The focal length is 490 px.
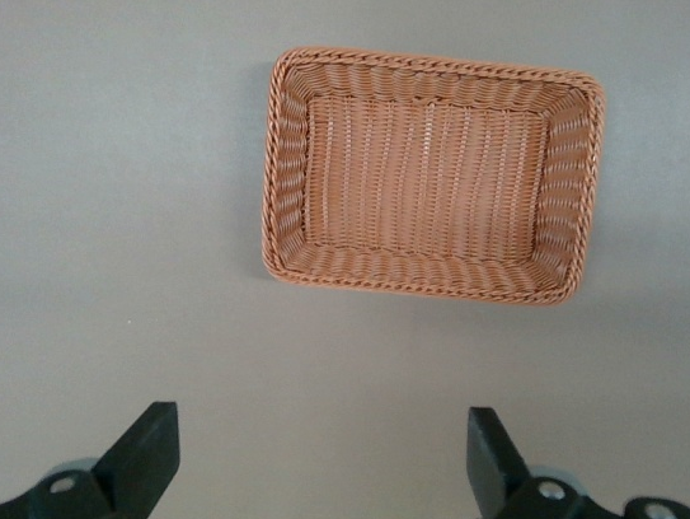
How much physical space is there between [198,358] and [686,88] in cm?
65.8

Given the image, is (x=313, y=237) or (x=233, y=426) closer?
(x=313, y=237)

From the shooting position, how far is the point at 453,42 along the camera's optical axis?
0.544 meters

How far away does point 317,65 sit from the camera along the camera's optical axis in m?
0.501

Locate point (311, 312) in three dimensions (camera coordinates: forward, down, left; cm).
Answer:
(60.2, 6.4, 4.0)

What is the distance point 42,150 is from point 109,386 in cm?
29.6

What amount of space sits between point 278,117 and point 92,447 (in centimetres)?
48.2

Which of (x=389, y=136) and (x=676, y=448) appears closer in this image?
(x=389, y=136)

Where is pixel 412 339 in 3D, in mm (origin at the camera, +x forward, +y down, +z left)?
(605, 97, -83)

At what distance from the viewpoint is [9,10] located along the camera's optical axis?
1.802 ft

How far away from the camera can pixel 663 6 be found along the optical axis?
0.531 m

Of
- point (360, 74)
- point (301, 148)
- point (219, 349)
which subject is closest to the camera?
point (360, 74)

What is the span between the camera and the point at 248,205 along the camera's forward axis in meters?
0.581

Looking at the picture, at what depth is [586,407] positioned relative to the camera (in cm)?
61.4

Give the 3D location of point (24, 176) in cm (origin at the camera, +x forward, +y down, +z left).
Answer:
(58.1, -9.8, 37.8)

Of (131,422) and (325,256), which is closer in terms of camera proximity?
(325,256)

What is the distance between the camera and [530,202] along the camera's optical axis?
22.29 inches

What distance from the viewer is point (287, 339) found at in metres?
0.609

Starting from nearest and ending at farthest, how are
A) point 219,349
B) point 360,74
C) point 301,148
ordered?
point 360,74
point 301,148
point 219,349

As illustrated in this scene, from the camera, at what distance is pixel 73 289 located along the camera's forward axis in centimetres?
60.4

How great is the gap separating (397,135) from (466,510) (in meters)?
0.486

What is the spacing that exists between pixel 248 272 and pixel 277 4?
0.308 m

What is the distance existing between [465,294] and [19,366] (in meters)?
0.554
